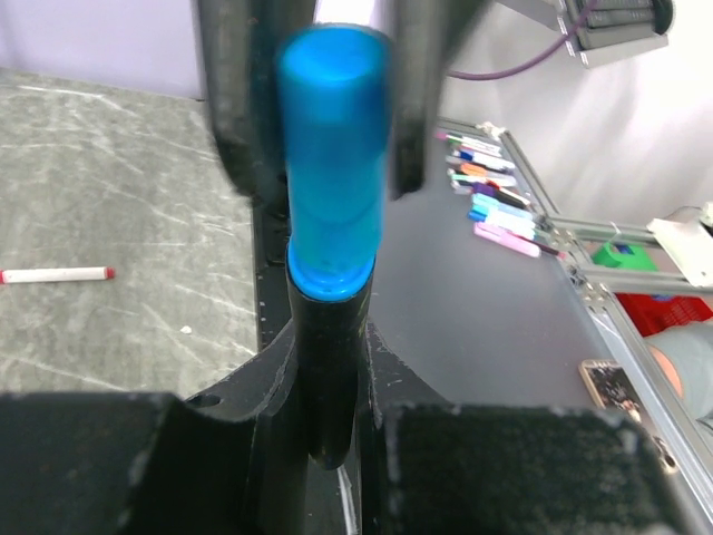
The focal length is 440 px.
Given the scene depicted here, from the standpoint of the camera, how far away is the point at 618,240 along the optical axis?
82.3cm

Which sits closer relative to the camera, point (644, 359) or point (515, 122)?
point (644, 359)

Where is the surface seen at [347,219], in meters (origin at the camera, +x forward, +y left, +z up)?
(0.068, 0.001, 0.008)

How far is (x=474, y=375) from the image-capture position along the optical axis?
0.526 meters

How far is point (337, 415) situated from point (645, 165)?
144.8 cm

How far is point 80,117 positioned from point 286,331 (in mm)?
638

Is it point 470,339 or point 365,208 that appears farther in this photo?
point 470,339

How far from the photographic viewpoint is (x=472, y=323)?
0.578 metres

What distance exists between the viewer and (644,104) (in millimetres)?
1074

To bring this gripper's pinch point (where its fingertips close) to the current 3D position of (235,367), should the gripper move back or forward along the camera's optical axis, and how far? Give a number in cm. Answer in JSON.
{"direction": "forward", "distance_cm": 29.2}

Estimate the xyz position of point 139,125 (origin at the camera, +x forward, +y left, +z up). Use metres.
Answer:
(0.623, 0.310, 0.209)

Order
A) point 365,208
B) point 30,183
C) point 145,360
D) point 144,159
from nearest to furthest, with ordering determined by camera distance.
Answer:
1. point 365,208
2. point 145,360
3. point 30,183
4. point 144,159

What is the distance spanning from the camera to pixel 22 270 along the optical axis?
435 mm

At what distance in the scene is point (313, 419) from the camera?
109 mm

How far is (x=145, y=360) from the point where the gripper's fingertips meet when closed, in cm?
33.9

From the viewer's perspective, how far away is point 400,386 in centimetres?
8.5

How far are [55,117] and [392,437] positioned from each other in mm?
714

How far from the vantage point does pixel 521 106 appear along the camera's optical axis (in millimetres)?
1011

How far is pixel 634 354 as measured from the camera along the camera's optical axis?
2.123 feet

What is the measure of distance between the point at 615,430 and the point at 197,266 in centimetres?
51.0

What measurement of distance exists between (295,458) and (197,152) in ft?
2.002

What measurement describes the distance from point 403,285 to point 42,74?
1.980 ft

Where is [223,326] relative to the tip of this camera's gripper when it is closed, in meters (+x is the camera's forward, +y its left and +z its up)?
(0.317, 0.135, -0.042)

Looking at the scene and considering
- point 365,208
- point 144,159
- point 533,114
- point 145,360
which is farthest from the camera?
point 533,114

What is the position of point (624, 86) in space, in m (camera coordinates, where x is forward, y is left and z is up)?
(1.023, -0.639, 0.436)

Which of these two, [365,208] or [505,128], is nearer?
[365,208]

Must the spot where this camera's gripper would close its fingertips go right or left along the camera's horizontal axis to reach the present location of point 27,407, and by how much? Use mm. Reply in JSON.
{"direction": "left", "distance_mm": 21}
